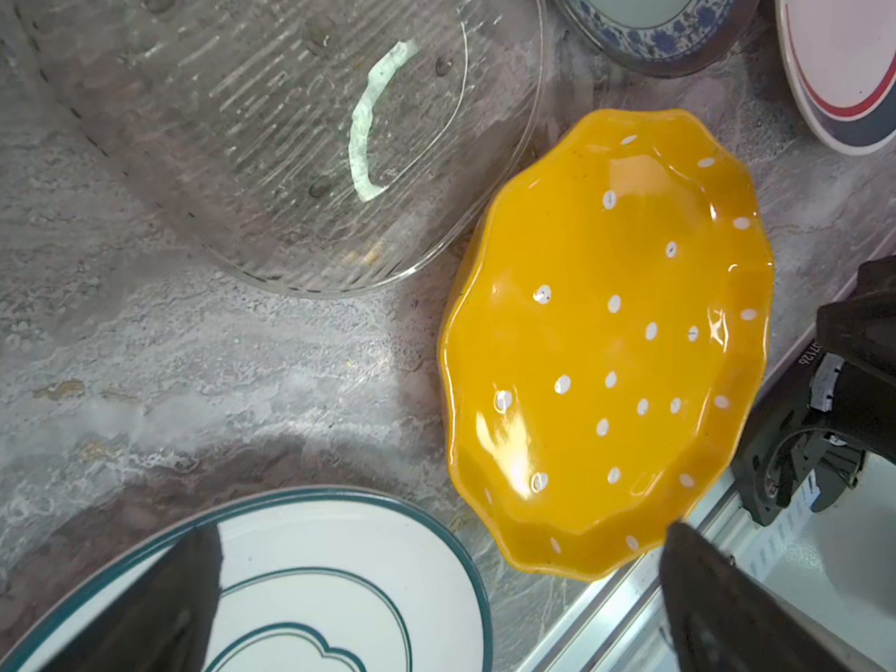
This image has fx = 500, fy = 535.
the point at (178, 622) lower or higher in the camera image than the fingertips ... lower
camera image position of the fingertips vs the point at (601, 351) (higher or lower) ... lower
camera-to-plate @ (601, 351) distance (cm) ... 23
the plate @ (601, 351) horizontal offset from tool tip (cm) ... right: 8
